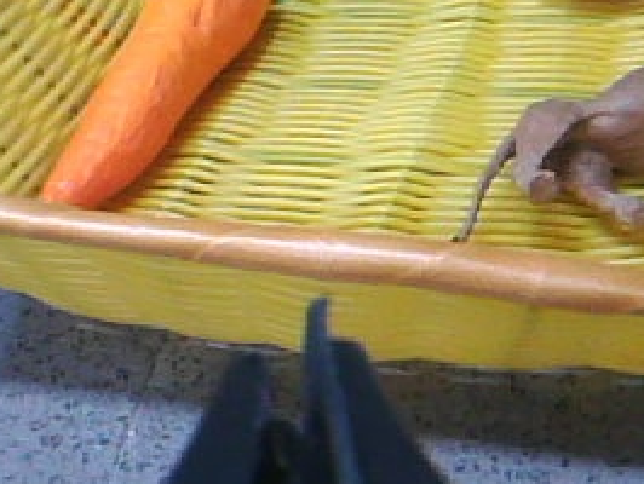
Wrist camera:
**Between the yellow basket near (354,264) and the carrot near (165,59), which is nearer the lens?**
the yellow basket

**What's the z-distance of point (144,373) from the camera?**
around 32.8 centimeters

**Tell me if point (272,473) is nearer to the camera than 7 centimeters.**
no

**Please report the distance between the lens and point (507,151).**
around 34.8 centimeters

